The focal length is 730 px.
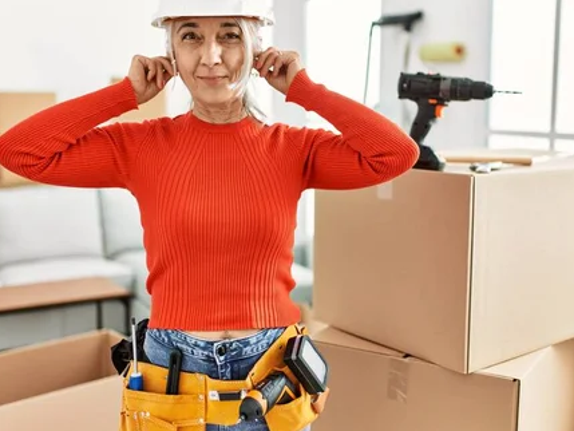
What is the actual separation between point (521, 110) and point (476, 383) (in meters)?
1.33

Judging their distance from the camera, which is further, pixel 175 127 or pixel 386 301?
pixel 386 301

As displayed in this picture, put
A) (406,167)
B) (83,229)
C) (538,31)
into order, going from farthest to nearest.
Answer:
(83,229), (538,31), (406,167)

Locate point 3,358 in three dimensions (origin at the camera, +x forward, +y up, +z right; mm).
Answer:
(1926, -365, -727)

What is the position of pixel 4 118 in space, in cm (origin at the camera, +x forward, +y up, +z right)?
(380, 50, -144)

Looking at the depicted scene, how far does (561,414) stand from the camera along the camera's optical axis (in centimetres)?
155

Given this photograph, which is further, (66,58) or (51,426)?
(66,58)

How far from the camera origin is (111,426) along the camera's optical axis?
172 centimetres

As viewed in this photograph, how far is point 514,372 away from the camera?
52.9 inches

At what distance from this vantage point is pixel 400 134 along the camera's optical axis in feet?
3.79

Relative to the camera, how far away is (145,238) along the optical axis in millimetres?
1177

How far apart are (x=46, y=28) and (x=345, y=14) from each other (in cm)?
186

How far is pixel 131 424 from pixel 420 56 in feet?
6.38

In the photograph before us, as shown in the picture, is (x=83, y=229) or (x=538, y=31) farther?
(x=83, y=229)

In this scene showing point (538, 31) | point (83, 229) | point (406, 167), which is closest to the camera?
point (406, 167)

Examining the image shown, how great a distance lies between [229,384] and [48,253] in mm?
2926

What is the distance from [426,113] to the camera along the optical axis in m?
1.49

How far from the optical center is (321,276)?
163 centimetres

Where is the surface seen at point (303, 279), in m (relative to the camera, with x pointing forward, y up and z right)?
(3.33, -0.29, 0.07)

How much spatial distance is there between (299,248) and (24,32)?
202 cm

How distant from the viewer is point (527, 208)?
4.39 ft

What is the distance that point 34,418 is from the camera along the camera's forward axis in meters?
1.62

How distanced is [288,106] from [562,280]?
255 cm
